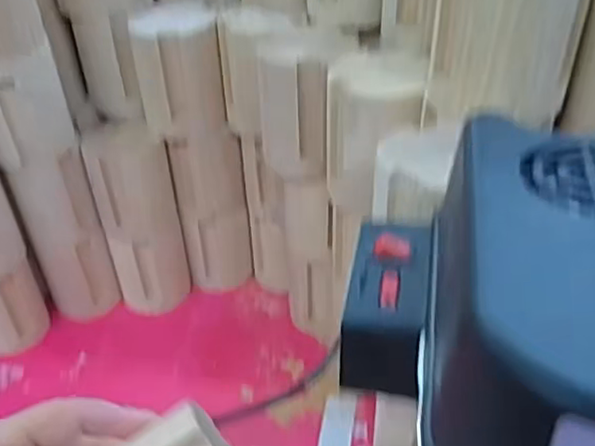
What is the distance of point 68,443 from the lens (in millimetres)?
263

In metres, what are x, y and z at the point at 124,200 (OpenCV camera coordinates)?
(-0.169, -0.020, 0.613)

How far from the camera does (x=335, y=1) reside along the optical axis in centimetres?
53.5

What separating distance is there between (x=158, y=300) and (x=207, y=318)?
5.9cm

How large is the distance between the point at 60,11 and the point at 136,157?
0.16 meters

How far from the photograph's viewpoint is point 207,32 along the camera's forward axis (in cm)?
56.9

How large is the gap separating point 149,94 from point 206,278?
0.711ft

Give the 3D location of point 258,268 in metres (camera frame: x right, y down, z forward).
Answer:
(-0.046, 0.054, 0.730)

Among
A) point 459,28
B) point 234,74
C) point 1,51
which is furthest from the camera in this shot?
point 234,74

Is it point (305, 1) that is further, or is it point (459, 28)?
point (305, 1)

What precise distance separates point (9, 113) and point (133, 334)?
255 millimetres

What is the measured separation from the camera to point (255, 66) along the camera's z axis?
53.2 cm

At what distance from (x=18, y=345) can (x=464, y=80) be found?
520 mm

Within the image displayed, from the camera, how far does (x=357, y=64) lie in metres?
0.48

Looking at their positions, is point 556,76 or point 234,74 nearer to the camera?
point 556,76

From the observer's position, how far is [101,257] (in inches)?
26.31

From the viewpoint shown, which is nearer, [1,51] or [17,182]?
[1,51]

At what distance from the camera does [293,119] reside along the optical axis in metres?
0.52

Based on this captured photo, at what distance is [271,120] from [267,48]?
57 mm

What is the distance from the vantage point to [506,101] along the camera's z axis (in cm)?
38.1

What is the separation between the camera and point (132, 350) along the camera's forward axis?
2.134 feet

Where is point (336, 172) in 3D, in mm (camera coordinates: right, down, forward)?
(28, -36, 502)

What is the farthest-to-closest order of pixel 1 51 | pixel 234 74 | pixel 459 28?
1. pixel 234 74
2. pixel 1 51
3. pixel 459 28
